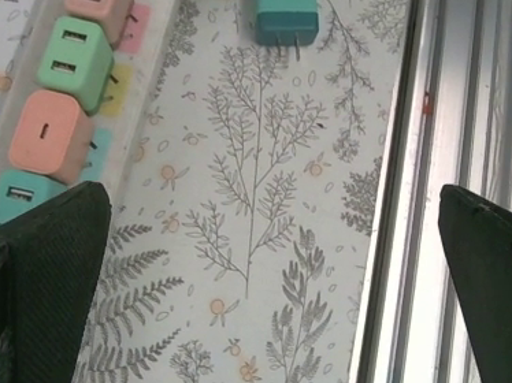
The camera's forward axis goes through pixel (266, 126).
Q1. Suppose the camera sits at the origin with axes x right, y down, z forward. Where, in metres, is the teal cube-shaped plug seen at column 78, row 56?
A1. (-0.098, -0.036, 0.278)

